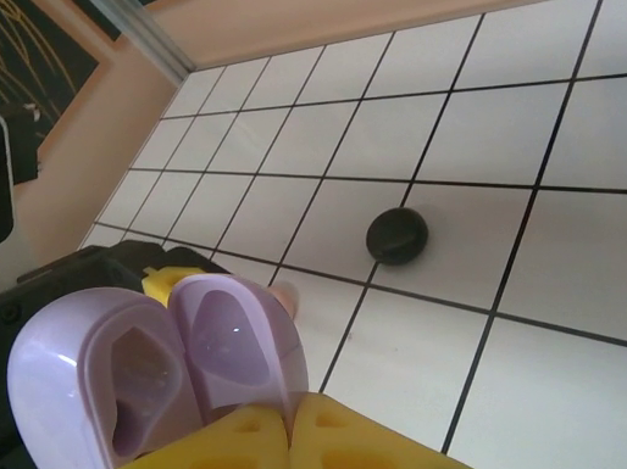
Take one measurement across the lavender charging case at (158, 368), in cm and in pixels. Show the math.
True size ≈ 4.9 cm
Edges: (16, 423), (289, 318)
Size in the image = √((289 - 16)² + (423 - 318)²) = 292 px
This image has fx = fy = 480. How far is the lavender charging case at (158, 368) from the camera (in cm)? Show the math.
Depth = focal length × true size / size in the image = 480 × 4.9 / 292 = 8.1 cm
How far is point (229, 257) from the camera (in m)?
0.50
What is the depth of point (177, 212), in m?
0.61
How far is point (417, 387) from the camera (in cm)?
32.0
